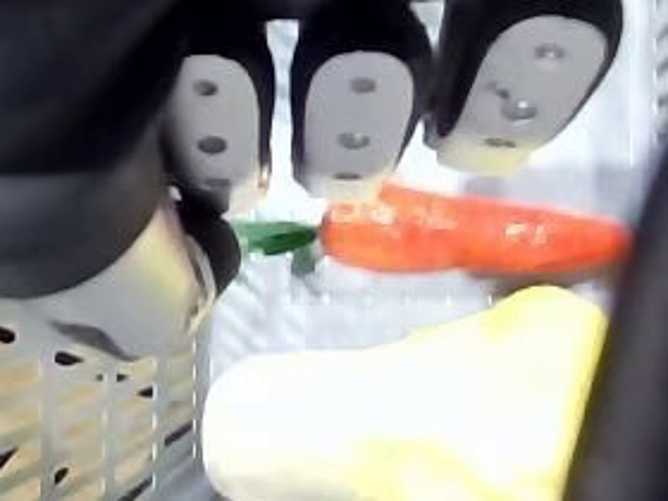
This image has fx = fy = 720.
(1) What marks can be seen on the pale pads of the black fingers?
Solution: Small round dark dots
(2) Measured from the camera, is the surface at x=328, y=58 farther than the surface at x=8, y=454?
Solution: nope
(3) delta depth the surface at x=349, y=251 vs the surface at x=554, y=63?
Solution: 26.2 cm
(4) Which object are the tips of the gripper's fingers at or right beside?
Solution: The toy carrot
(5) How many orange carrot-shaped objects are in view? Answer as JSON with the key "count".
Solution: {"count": 1}
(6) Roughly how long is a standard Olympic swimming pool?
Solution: 50 metres
